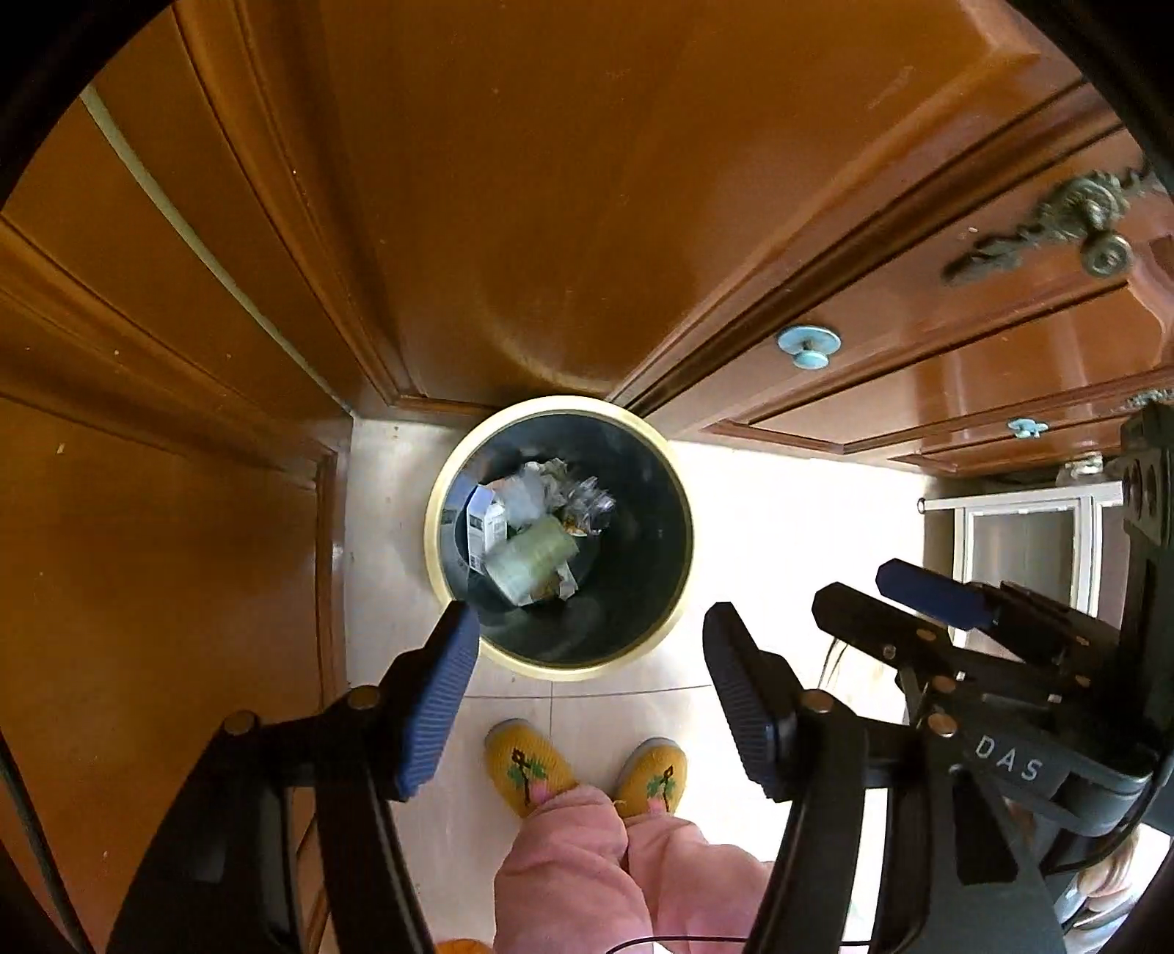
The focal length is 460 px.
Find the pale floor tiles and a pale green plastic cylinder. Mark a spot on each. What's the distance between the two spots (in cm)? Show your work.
Pale floor tiles: pixel (771, 529), depth ≈ 67.5 cm
Pale green plastic cylinder: pixel (531, 561), depth ≈ 51.6 cm
Gap across the image ≈ 35.6 cm
Depth gap = 67.5 - 51.6 = 15.9 cm
Total distance = √(gap across the image² + depth gap²) = √(35.6² + 15.9²) = 39.0 cm
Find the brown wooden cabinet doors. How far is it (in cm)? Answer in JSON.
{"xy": [513, 183], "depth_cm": 13.3}
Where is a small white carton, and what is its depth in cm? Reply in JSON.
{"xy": [485, 523], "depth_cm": 52.2}
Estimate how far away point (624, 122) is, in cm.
10.0
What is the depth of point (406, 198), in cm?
13.7
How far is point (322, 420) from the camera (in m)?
0.383
